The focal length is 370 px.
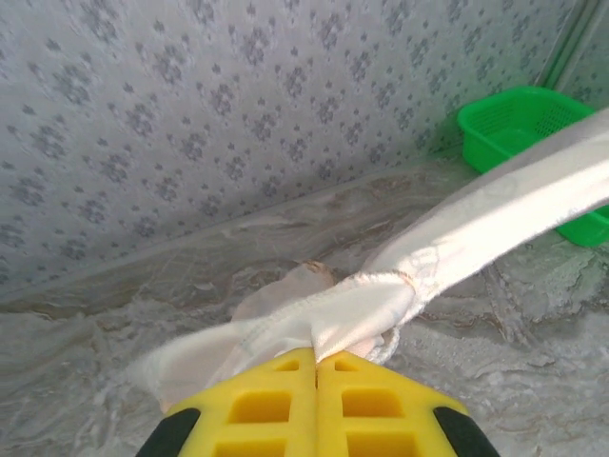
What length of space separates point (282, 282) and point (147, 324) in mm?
213

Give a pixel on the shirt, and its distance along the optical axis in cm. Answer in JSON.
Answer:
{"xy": [381, 290], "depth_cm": 10.0}

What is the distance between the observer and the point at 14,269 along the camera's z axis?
587 millimetres

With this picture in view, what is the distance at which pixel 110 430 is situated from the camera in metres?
0.465

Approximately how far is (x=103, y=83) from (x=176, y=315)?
13.22 inches

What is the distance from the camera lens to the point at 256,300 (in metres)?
0.566

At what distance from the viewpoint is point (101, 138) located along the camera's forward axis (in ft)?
1.657

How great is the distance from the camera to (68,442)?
1.497ft

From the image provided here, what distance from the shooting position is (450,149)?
826mm

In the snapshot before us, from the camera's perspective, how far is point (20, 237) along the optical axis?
0.553 meters

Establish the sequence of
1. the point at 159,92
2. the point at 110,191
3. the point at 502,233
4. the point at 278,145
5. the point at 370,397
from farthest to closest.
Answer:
1. the point at 278,145
2. the point at 110,191
3. the point at 159,92
4. the point at 502,233
5. the point at 370,397

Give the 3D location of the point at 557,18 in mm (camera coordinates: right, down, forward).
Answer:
(481, -408, 716)

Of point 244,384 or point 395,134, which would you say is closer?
point 244,384

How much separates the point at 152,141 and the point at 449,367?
530mm

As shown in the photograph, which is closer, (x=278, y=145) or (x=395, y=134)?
(x=278, y=145)

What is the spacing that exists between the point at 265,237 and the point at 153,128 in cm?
25.5

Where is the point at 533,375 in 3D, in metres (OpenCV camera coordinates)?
(0.307, 0.200, 0.505)

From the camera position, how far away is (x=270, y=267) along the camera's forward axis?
0.626 meters
